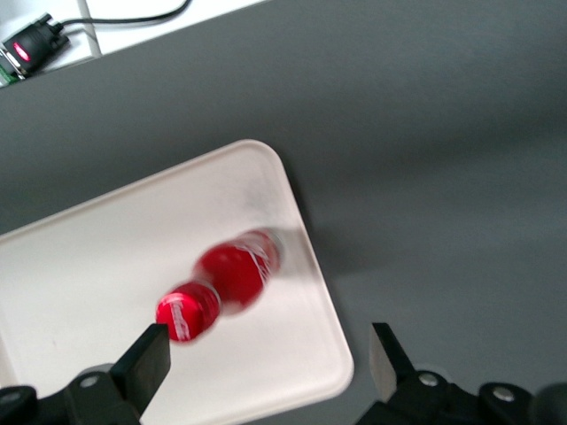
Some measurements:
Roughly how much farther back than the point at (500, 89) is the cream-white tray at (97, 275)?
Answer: 0.050 metres.
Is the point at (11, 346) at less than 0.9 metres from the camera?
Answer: Yes.
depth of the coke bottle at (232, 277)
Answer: 0.212 metres.
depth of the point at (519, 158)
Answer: 0.318 metres.
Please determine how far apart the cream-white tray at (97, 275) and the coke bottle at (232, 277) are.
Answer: 0.233 metres.
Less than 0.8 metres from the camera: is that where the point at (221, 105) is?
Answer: Yes.
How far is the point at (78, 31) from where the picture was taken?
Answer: 0.363 metres.
